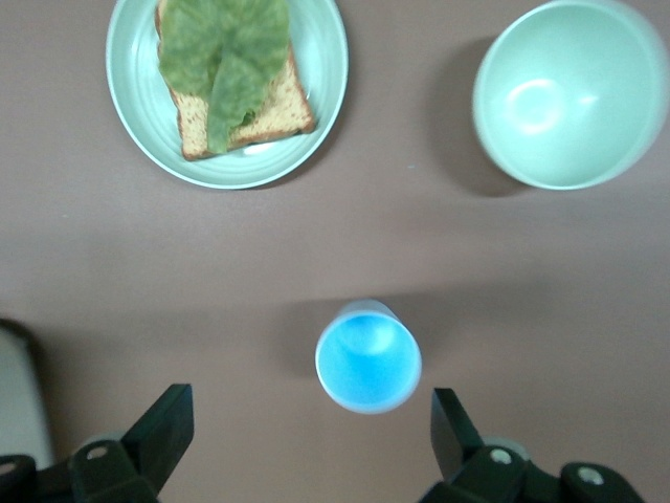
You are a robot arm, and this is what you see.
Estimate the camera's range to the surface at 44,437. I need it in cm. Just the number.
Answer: 39.2
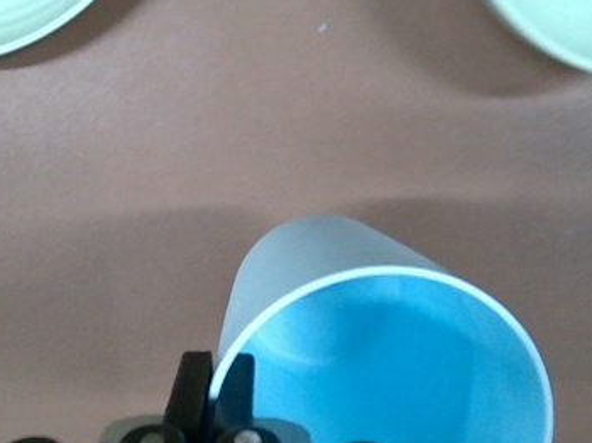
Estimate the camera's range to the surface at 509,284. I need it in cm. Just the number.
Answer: 29.0
